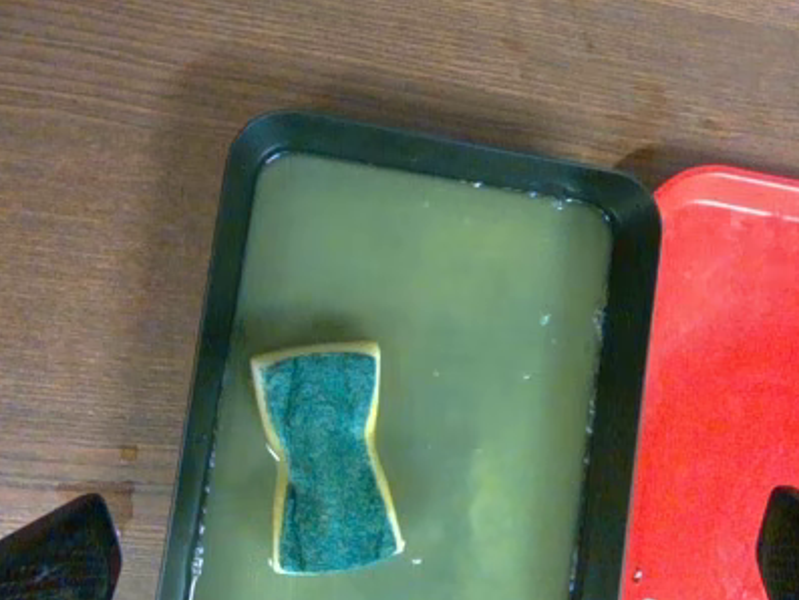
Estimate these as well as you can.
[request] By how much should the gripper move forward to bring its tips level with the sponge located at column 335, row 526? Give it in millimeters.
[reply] 128
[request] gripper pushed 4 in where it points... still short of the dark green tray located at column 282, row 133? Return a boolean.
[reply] true
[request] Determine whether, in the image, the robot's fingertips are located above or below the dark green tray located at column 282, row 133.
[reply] below
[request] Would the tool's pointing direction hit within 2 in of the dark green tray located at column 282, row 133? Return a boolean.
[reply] false
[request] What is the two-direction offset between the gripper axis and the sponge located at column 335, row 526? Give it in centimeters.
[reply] left: 4.4, down: 13.0
